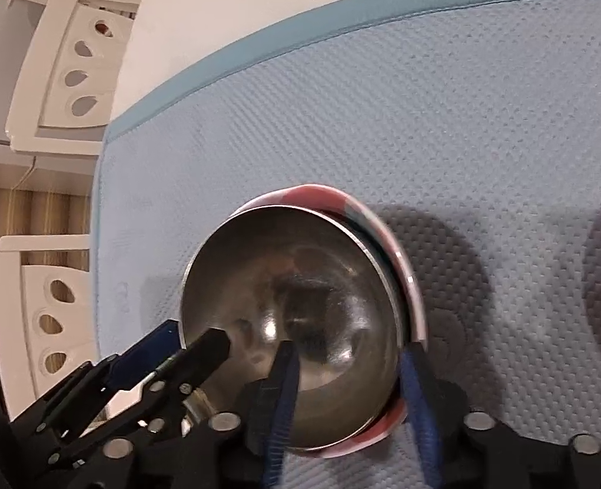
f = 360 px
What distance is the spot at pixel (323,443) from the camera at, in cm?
Around 13.3 cm

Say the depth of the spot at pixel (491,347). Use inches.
Around 5.9 in

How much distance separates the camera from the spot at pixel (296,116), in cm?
Around 23.3 cm

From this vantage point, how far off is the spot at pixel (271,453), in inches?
Around 2.8 in

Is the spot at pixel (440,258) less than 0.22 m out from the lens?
Yes

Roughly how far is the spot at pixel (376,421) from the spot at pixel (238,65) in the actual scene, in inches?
Around 10.8 in

